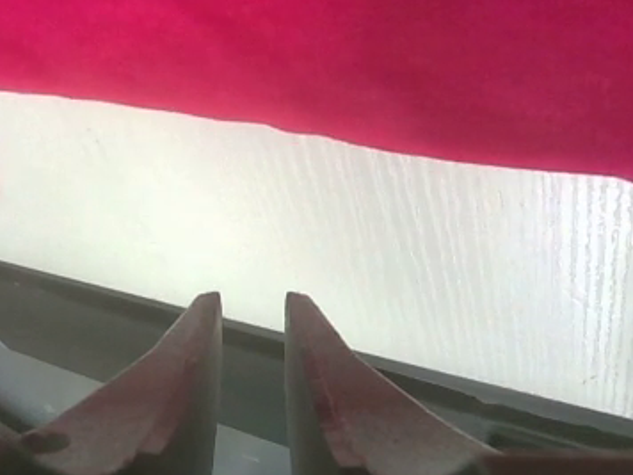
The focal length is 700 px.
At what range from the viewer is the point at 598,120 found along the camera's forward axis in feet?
0.56

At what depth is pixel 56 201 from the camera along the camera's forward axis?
1.074ft

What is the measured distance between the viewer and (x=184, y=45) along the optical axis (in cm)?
20.3

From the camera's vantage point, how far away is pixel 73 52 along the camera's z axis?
0.737 ft

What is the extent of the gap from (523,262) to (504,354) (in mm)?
63

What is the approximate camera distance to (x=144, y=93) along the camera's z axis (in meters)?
0.23

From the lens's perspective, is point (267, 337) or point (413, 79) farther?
point (267, 337)

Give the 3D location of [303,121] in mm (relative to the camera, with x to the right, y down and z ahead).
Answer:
(-4, -35, 209)

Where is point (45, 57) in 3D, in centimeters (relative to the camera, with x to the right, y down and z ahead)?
(-9.5, -6.3, 23.3)

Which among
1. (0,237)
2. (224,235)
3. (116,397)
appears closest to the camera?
(116,397)

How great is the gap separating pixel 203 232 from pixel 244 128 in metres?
0.08

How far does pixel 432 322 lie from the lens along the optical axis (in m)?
0.28

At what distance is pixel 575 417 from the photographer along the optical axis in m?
0.29

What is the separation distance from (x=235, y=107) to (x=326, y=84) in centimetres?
3.6

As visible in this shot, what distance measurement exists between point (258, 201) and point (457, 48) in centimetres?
11.0

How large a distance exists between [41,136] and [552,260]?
0.20 meters

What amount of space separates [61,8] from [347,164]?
10.3 cm

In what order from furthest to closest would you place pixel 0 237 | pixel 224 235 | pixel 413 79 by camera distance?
pixel 0 237
pixel 224 235
pixel 413 79

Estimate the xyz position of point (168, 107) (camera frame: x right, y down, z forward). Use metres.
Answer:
(-0.050, -0.044, 0.228)

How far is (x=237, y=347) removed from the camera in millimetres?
365

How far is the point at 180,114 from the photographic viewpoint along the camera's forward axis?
234mm

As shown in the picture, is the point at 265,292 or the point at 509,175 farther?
the point at 265,292
